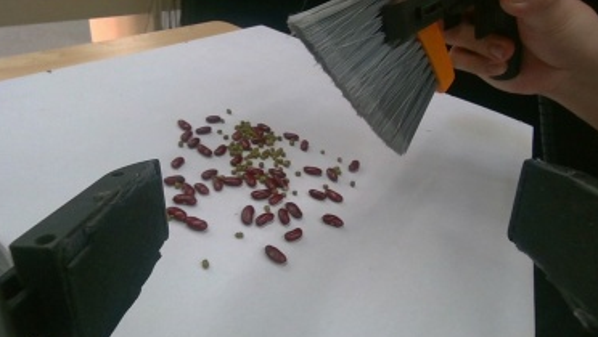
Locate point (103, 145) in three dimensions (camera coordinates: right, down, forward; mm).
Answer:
(-165, -20, 295)

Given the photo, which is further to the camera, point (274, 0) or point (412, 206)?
point (274, 0)

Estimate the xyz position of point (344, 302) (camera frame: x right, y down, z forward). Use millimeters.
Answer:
(28, 83, 217)

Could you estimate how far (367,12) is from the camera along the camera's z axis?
0.206 metres

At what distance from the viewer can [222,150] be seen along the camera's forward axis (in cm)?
31.5

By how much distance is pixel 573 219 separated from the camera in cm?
7.4

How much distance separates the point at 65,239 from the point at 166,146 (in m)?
0.267

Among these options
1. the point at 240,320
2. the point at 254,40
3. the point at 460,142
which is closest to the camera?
the point at 240,320

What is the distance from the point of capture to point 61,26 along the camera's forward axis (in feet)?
4.789

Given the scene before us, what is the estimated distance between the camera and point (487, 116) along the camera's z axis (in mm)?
520

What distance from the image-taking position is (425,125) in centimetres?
44.9

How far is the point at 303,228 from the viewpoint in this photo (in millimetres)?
262

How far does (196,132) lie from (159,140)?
0.114 feet

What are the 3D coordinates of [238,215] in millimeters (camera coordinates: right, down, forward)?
(-45, 35, 259)

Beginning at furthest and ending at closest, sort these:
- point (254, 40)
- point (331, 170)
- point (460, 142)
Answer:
point (254, 40) > point (460, 142) > point (331, 170)

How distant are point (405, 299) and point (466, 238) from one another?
96 millimetres

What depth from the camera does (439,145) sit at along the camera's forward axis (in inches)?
16.23

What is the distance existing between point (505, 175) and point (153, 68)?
1.422 ft

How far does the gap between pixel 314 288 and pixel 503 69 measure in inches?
8.82

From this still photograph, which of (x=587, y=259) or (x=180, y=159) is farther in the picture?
(x=180, y=159)

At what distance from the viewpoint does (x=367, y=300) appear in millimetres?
221

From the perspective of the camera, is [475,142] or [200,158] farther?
[475,142]

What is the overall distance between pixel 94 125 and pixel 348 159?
23.8cm
